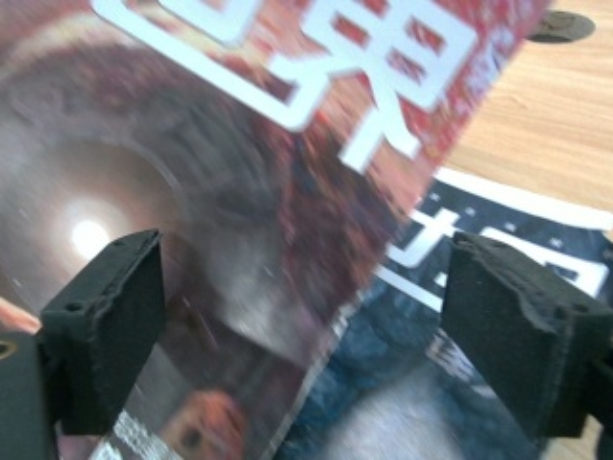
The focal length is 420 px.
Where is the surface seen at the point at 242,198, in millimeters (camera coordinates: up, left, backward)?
(8, 17, -106)

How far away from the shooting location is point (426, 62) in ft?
0.337

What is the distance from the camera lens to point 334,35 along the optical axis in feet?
0.335

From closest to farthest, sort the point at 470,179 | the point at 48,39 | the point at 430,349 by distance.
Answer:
the point at 48,39, the point at 430,349, the point at 470,179

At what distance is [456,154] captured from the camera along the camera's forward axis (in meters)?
0.220

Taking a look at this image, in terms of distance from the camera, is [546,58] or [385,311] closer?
[385,311]

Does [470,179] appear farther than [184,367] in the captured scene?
Yes

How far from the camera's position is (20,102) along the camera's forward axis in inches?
3.99

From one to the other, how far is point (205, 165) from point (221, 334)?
44mm

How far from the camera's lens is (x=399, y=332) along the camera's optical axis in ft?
0.423

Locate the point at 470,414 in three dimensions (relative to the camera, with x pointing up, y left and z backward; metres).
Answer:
(-0.048, -0.042, -0.111)

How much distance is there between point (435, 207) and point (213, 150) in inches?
3.61

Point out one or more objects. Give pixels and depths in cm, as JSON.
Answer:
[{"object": "cover", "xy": [152, 192], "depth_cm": 10.5}]

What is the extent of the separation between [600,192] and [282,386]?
169 millimetres

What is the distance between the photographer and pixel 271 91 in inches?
4.06

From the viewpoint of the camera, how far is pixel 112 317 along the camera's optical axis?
6.5 cm

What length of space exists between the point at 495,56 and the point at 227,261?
0.082 metres

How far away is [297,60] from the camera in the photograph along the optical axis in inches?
4.04
